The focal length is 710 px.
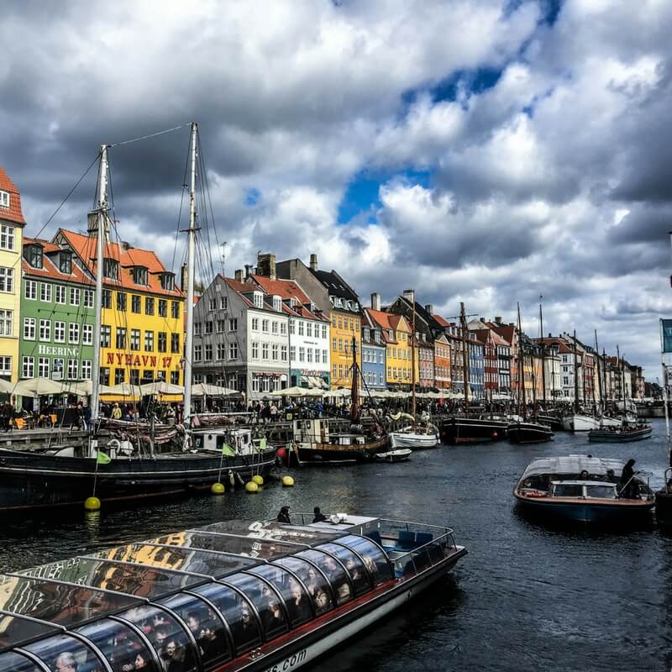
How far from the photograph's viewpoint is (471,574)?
19.3 metres

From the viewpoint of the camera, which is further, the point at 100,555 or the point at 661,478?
the point at 661,478

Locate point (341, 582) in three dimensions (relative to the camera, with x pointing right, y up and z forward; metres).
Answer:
(0.10, -4.70, 13.44)

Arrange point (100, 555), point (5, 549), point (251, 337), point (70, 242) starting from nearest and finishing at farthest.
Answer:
point (100, 555)
point (5, 549)
point (70, 242)
point (251, 337)

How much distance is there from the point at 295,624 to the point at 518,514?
59.7 feet

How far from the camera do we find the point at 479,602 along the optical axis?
17.0 metres

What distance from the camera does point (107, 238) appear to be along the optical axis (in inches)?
2330

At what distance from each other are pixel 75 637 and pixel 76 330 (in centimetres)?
5011

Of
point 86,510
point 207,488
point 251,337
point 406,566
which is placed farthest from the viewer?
point 251,337

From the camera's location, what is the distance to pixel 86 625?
362 inches

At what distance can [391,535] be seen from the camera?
1845 centimetres

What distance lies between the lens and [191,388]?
40.4 metres

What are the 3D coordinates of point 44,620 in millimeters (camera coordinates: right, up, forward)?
(-3912, -3822, 9477)

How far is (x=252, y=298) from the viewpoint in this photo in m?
73.1

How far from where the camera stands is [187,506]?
103ft

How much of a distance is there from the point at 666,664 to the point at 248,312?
61.1 m

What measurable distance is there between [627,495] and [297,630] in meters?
18.6

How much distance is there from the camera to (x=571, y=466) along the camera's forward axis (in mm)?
29344

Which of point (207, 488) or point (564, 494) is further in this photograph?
point (207, 488)

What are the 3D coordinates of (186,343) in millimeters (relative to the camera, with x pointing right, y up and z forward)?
(-8534, -454, 40125)

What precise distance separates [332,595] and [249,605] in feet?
7.98

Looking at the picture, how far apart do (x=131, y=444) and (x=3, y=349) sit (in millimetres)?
19034
